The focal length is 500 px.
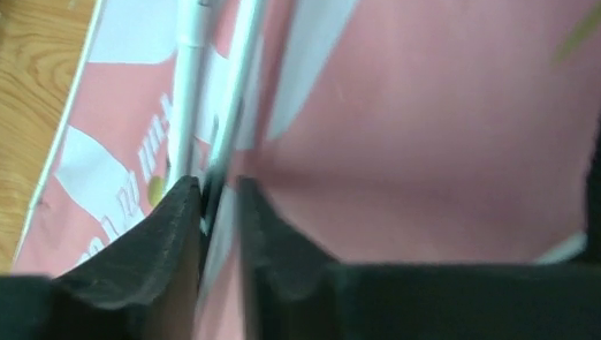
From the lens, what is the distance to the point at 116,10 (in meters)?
0.180

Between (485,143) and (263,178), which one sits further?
(263,178)

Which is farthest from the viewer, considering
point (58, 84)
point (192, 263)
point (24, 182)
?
point (24, 182)

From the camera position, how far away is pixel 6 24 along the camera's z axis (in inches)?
9.55

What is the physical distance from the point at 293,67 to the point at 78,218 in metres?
0.123

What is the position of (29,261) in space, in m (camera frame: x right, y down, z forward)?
(-0.128, 0.044, 0.221)

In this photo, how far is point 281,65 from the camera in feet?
0.472

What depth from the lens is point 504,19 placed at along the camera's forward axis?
0.118 m

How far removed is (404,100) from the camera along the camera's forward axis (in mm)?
133

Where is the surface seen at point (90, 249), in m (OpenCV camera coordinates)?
(-0.089, 0.034, 0.202)

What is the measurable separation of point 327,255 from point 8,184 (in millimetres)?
241

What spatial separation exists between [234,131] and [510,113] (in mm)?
72

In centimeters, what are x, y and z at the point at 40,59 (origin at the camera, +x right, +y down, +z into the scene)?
(-13.3, -5.7, 23.4)

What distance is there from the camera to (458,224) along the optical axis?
0.139 meters

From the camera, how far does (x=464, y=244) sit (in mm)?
140

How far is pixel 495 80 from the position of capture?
4.87 inches

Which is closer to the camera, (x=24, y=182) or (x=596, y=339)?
(x=596, y=339)

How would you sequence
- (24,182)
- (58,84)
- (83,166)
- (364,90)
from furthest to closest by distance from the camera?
(24,182) > (58,84) > (83,166) > (364,90)

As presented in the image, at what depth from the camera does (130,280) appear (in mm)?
72

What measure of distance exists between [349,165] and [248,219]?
0.046m

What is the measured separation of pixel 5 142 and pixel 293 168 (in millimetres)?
198
